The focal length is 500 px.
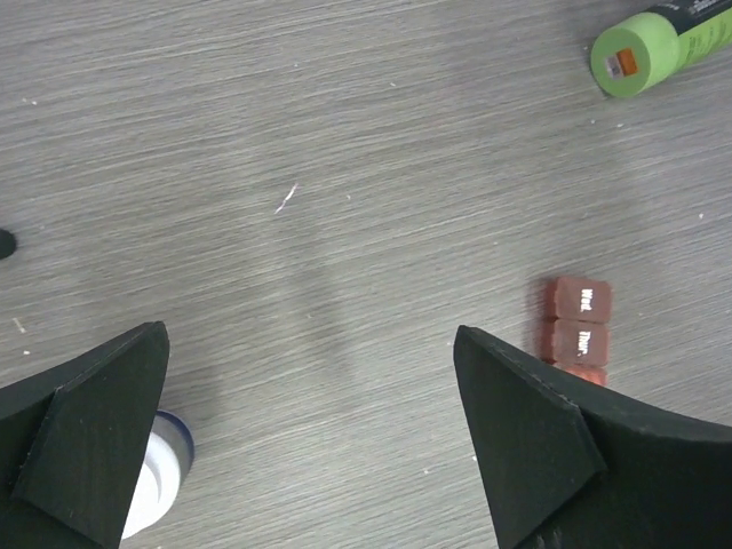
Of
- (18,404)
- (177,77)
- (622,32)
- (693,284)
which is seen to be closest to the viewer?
(18,404)

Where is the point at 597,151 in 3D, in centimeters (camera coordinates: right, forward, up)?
(17.0, 38.2, 9.1)

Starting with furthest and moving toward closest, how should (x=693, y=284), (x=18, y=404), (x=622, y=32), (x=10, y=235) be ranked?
1. (x=693, y=284)
2. (x=622, y=32)
3. (x=10, y=235)
4. (x=18, y=404)

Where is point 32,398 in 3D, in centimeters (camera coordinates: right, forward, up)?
(-5.9, 8.1, -2.2)

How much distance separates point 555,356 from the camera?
1.099 ft

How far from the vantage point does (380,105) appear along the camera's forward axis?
1.151 ft

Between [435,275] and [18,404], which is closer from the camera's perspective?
[18,404]

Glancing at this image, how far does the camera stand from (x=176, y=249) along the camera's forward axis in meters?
0.311

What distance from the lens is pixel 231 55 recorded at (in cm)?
33.2

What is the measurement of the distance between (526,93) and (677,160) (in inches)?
5.05

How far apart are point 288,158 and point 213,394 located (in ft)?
0.537

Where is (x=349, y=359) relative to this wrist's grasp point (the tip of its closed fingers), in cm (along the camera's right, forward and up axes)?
(0.6, 17.9, -3.8)

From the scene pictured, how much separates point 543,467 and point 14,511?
0.090 m

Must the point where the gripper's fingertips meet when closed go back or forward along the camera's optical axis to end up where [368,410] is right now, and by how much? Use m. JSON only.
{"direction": "forward", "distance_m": 0.178}

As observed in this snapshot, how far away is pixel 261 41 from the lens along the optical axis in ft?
1.108

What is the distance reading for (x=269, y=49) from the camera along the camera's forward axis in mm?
338

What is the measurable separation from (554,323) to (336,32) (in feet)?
0.821

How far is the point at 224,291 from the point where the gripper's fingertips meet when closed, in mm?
183

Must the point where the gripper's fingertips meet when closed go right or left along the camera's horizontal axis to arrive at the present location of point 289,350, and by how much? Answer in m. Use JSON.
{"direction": "left", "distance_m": 0.033}

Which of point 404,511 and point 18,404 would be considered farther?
point 404,511

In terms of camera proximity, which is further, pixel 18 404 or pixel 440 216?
pixel 440 216

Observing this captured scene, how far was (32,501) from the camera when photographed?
74 millimetres

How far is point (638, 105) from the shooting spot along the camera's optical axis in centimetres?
39.4

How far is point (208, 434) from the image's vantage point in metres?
0.304

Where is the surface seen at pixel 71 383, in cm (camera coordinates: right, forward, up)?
(-5.7, 9.0, -2.1)

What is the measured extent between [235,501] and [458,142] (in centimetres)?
28.5

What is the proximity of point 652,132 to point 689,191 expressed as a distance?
0.173 feet
